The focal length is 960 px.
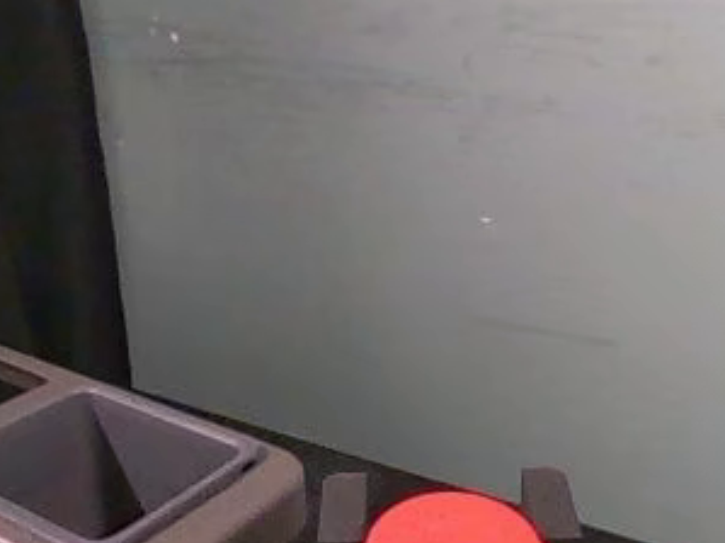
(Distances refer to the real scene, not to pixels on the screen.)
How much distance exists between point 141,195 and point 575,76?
47.1 cm

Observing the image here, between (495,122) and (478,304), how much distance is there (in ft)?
0.52

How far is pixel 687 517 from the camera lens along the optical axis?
76.8 centimetres

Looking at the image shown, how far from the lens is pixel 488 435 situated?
83.9 cm

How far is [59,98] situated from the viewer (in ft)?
2.98

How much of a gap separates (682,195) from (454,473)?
0.34 meters

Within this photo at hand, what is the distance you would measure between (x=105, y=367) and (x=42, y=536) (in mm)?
842

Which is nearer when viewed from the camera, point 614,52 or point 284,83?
point 614,52

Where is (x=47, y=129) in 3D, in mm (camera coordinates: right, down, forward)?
(-304, -138, 915)

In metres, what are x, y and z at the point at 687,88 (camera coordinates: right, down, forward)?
(0.227, -0.128, 0.651)

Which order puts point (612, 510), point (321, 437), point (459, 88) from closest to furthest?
point (459, 88), point (612, 510), point (321, 437)

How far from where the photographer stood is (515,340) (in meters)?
0.80

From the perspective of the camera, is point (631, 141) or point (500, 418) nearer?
point (631, 141)

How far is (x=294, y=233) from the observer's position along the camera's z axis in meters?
0.88

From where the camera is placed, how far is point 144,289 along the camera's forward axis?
1.00 m

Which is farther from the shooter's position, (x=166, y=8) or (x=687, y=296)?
(x=166, y=8)

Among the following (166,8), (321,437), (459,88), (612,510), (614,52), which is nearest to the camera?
(614,52)

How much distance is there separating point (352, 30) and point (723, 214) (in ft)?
1.07

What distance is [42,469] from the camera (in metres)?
0.26

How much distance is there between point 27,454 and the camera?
251 mm

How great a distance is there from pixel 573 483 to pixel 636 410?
0.09 m

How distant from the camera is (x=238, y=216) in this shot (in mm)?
906

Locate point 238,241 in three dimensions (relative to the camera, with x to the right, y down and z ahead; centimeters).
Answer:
(-11.7, -3.1, 91.5)
